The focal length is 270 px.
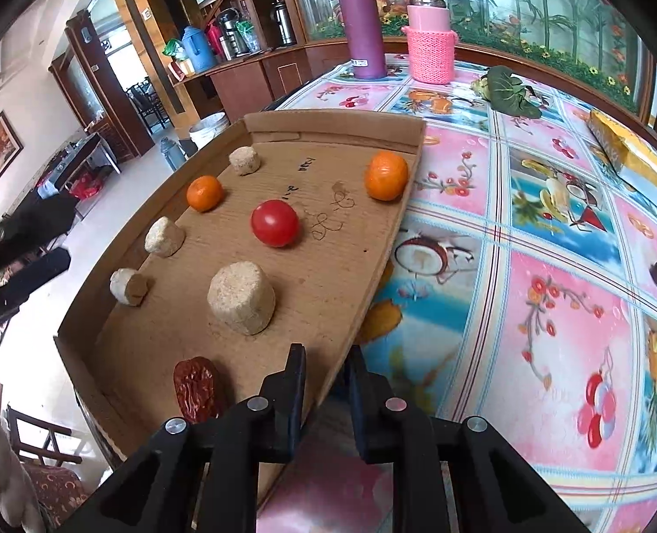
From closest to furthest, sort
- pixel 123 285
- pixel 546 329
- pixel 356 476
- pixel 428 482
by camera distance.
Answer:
pixel 428 482 < pixel 356 476 < pixel 546 329 < pixel 123 285

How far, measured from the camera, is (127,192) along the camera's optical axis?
207.7 centimetres

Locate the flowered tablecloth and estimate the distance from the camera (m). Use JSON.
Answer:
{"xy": [523, 287], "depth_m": 0.132}

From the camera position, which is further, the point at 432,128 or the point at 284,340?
the point at 432,128

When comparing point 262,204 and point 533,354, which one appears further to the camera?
point 262,204

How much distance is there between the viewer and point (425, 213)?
0.179m

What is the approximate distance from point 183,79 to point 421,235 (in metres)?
2.017

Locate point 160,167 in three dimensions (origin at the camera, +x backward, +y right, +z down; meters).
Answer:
(-2.174, -1.668, -1.023)

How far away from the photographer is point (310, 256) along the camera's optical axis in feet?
0.553

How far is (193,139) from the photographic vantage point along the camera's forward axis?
5.096ft

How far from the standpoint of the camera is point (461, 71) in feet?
1.210

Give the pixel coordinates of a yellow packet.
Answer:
(627, 152)

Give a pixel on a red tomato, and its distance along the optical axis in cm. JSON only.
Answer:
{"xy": [275, 223], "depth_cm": 15.4}

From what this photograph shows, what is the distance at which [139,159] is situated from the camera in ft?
8.561

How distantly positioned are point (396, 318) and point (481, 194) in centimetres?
12.8

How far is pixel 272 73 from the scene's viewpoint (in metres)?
1.137

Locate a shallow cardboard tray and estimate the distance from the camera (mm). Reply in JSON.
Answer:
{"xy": [282, 121], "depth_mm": 251}

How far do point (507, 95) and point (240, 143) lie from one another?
360 millimetres

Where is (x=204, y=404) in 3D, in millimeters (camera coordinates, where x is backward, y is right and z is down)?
(-102, -57, 63)

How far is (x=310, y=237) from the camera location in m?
0.177

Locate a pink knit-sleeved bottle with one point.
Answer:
(429, 42)

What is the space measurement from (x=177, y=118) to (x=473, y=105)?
227.4cm

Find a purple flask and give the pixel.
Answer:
(363, 29)
